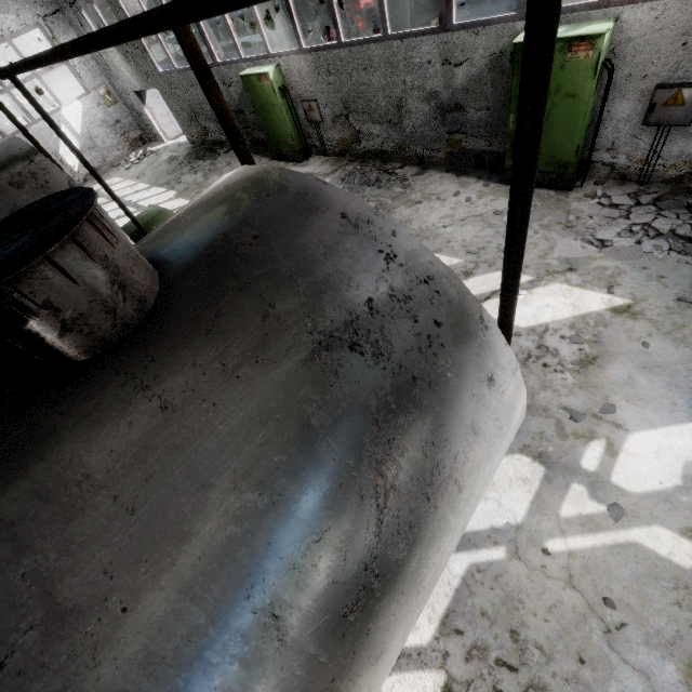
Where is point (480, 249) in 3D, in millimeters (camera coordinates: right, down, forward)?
(2573, -1850, 6613)

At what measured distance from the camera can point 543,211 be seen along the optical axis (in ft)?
22.2

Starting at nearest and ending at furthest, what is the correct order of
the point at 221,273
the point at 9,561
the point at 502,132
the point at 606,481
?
the point at 9,561 → the point at 221,273 → the point at 606,481 → the point at 502,132

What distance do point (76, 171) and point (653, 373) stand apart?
22.1 metres

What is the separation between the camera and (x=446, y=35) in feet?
21.8

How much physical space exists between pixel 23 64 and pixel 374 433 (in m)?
6.62

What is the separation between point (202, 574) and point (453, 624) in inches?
133

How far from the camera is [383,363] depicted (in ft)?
5.73

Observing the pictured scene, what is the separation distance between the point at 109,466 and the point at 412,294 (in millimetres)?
1595

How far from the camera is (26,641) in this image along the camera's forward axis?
3.86 feet

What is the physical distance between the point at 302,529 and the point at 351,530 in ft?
0.79

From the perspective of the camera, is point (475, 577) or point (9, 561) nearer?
point (9, 561)

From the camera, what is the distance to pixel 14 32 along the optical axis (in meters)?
13.4

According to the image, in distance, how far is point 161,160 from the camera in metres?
15.4

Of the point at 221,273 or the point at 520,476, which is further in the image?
the point at 520,476

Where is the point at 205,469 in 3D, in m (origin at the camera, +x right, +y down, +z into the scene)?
(-0.58, 0.51, 1.43)

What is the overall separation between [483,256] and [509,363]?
16.0 feet

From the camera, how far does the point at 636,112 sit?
582cm

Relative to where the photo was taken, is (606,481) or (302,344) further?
(606,481)

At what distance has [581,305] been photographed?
530cm

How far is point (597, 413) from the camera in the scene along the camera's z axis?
433 centimetres

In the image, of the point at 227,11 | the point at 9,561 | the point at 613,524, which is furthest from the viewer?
the point at 613,524

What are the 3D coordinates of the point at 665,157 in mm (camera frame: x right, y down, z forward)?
(5551, -3278, 6012)
